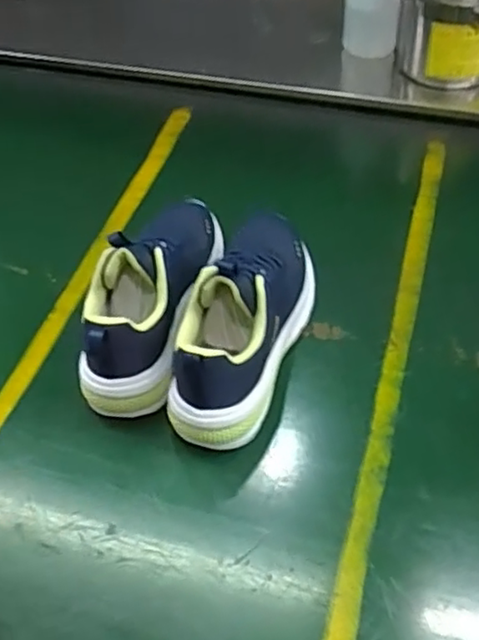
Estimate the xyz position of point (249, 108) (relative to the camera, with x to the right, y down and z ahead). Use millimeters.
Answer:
(14, -282, 895)

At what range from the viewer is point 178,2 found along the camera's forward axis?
109.4cm

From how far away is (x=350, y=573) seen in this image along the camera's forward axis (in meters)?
0.502

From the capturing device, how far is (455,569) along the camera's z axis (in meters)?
0.496

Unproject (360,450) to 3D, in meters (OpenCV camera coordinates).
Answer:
(0.105, 0.113, 0.568)

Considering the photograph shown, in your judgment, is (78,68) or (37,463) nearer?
(37,463)

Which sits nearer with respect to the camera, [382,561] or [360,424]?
[382,561]

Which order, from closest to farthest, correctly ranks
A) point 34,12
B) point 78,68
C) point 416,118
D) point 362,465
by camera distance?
point 362,465 → point 416,118 → point 78,68 → point 34,12

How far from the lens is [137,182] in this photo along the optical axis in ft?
2.734

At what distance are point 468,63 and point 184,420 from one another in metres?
0.585

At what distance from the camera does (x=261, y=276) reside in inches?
22.31

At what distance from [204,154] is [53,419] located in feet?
1.348

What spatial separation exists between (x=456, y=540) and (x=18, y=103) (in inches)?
32.66

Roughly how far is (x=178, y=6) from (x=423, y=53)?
439 millimetres

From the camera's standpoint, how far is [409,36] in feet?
2.989

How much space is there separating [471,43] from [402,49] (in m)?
0.137

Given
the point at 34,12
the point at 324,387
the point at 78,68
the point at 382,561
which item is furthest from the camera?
the point at 34,12

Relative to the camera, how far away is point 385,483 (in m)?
0.548

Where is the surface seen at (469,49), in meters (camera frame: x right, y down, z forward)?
(0.282, -0.331, 0.816)

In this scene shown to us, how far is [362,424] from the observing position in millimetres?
585

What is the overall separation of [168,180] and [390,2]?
0.375 m

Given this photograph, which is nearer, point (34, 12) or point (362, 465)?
point (362, 465)

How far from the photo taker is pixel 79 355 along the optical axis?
61.8cm
